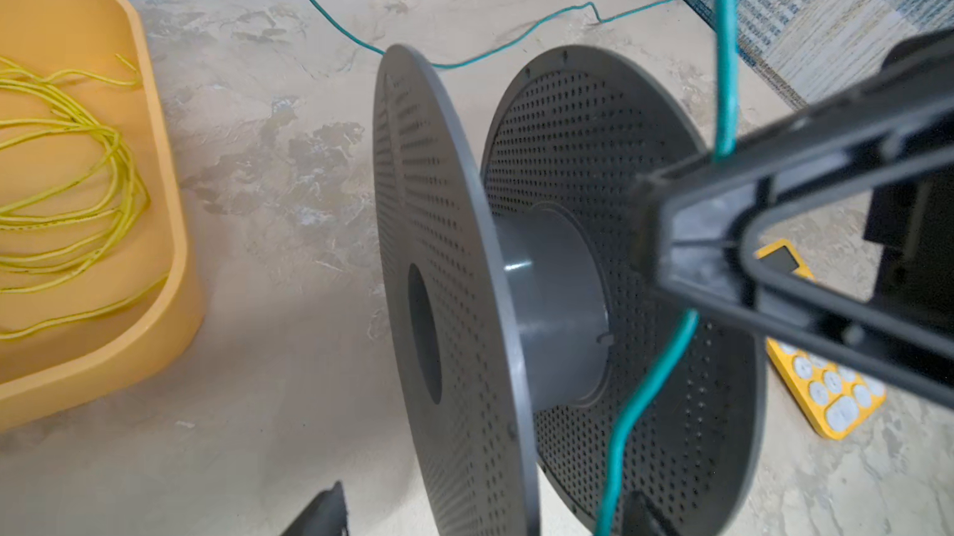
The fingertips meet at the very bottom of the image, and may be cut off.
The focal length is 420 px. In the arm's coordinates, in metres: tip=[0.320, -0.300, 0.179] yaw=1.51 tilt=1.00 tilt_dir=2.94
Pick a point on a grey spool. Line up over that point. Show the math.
Grey spool: at (588, 126)
Where the gripper would land: (455, 523)
Offset right in the image ≈ 0.031 m
Offset up in the image ≈ 0.101 m
Image right, in the arm's axes = (cos(yaw), sin(yaw)) = (cos(1.51), sin(1.51)) = (0.061, 0.998)
Image up, in the arm's axes = (-sin(yaw), cos(yaw)) = (-0.998, 0.061)
Move = offset right × image right + offset up × image up = 0.031 × (0.061, 0.998) + 0.101 × (-0.998, 0.061) = (-0.099, 0.037) m
Goal = tip + move = (0.320, -0.300) + (-0.099, 0.037) = (0.221, -0.263) m
Distance to move = √((-0.099)² + 0.037²) = 0.106 m
Lined up before moving (within 0.02 m)? 0.106 ≥ 0.02, so no
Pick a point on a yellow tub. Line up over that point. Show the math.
Yellow tub: at (57, 21)
Where the gripper would land: (455, 523)
Offset right in the image ≈ -0.250 m
Offset up in the image ≈ 0.264 m
Image right, in the arm's axes = (cos(yaw), sin(yaw)) = (cos(1.51), sin(1.51)) = (0.061, 0.998)
Image up, in the arm's axes = (-sin(yaw), cos(yaw)) = (-0.998, 0.061)
Move = offset right × image right + offset up × image up = -0.250 × (0.061, 0.998) + 0.264 × (-0.998, 0.061) = (-0.279, -0.233) m
Goal = tip + move = (0.320, -0.300) + (-0.279, -0.233) = (0.041, -0.533) m
Distance to move = √((-0.279)² + (-0.233)²) = 0.363 m
Lined up before moving (within 0.02 m)? 0.363 ≥ 0.02, so no
